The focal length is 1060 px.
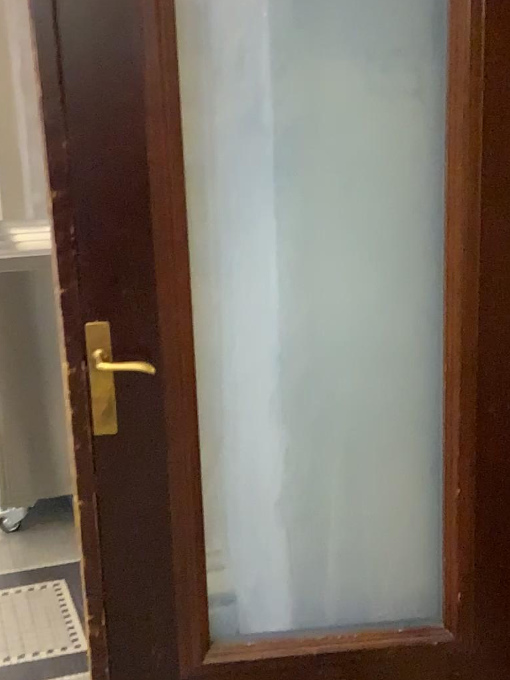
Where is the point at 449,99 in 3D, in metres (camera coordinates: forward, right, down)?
(2.11, 0.39, -0.47)

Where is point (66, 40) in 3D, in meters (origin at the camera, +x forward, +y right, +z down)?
(2.01, -0.35, -0.56)

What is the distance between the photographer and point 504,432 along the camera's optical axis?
7.52ft

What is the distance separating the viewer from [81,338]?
211cm

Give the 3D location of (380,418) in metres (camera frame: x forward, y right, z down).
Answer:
(2.48, 0.29, 0.18)

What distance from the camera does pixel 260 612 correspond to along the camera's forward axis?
8.90ft

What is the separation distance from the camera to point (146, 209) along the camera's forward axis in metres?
2.08

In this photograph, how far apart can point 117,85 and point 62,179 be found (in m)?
0.21

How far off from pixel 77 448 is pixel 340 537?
73 cm

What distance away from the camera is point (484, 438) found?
7.45ft

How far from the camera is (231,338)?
2.71 metres

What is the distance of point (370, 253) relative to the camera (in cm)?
240

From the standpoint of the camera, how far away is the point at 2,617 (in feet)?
10.5

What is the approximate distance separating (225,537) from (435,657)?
67cm

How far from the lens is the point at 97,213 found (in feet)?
6.82
